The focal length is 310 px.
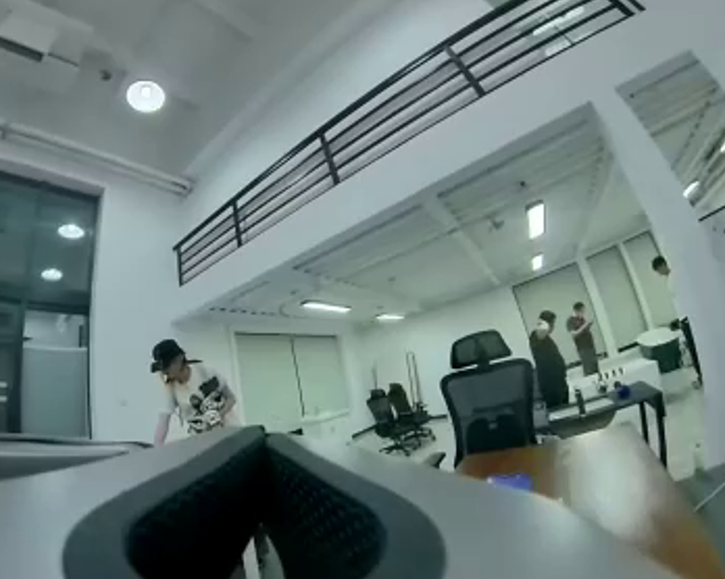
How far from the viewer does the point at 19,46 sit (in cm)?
151.2

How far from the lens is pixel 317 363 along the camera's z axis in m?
6.771

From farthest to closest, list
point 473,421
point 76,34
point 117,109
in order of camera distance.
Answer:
point 117,109
point 76,34
point 473,421

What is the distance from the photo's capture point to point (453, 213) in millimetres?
3452

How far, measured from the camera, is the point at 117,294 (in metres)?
3.516

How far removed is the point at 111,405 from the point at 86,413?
38.9 cm

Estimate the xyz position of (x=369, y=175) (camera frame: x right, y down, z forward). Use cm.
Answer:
(8.5, -94.6, 259.7)

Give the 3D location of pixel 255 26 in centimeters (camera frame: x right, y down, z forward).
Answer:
(-124.0, -361.9, 334.9)

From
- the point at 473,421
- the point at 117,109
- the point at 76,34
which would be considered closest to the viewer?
the point at 473,421

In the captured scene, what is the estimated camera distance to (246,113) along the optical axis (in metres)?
3.847

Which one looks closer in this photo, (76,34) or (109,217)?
(76,34)

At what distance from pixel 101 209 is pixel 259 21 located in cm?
363.3

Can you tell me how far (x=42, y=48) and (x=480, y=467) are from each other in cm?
487.9

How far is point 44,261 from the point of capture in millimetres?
2900

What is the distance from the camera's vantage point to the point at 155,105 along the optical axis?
3.165 meters

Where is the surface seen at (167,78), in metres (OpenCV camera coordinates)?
(-2.707, -3.212, 3.516)

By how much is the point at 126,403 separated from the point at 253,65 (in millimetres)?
5009

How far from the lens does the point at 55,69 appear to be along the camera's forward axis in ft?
7.059

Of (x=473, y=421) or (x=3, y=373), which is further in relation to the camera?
(x=3, y=373)

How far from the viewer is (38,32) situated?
1631mm

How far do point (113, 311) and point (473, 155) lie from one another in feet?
14.872

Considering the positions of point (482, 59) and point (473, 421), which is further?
point (482, 59)

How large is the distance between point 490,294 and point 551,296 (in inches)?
48.72
